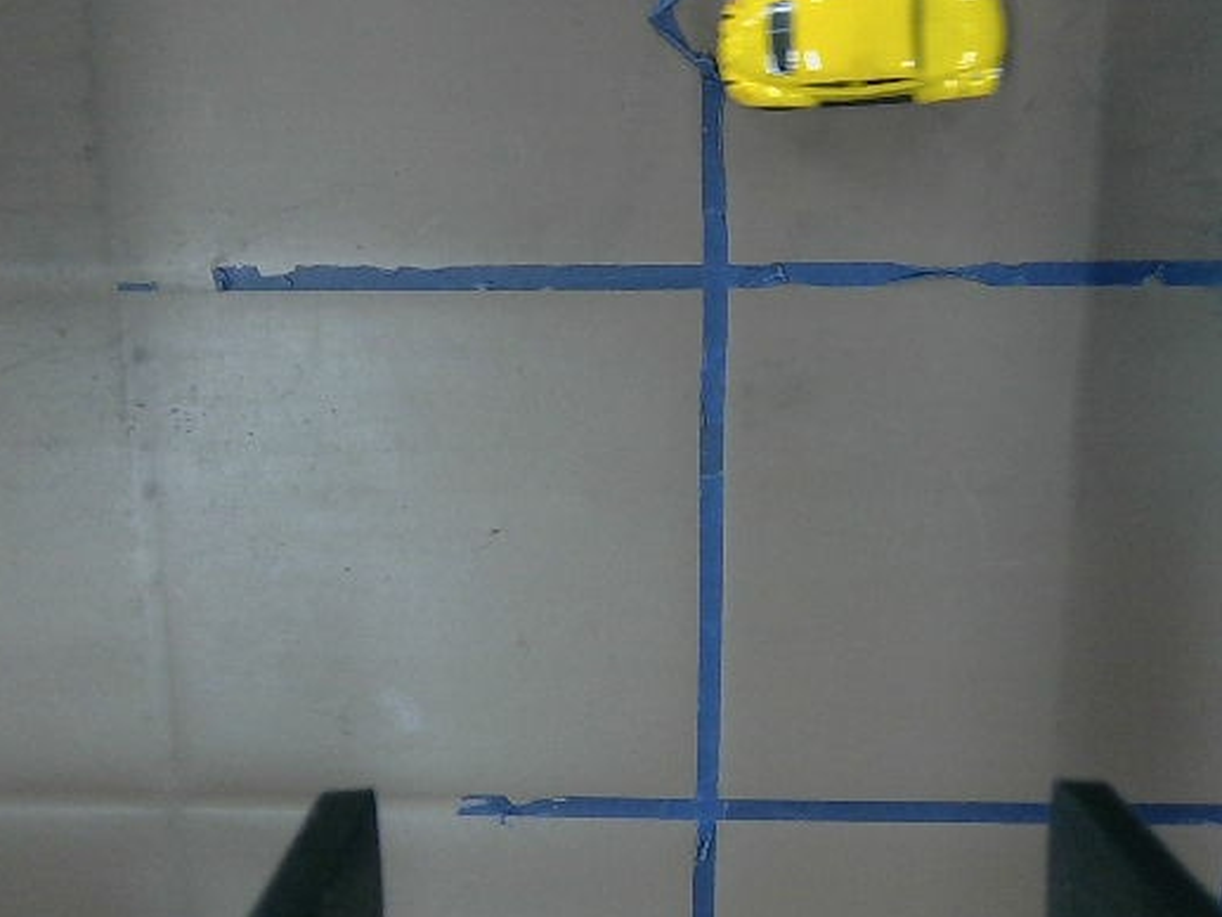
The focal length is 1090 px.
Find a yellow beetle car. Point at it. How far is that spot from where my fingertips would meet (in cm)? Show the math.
Where the fingertips would meet: pixel (709, 817), depth ~ 16.0 cm
Yellow beetle car: pixel (923, 36), depth ~ 40.9 cm
Forward = object depth - fingertip depth = 40.9 - 16.0 = 24.9 cm
Right of the fingertips ~ 9.7 cm
Down from the fingertips ~ -19.8 cm
Distance = sqrt(forward**2 + right**2 + down**2) = sqrt(24.9**2 + 9.7**2 + (-19.8)**2) = 33.3 cm
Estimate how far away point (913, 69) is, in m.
0.410
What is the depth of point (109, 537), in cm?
48.3
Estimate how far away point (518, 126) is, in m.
0.442
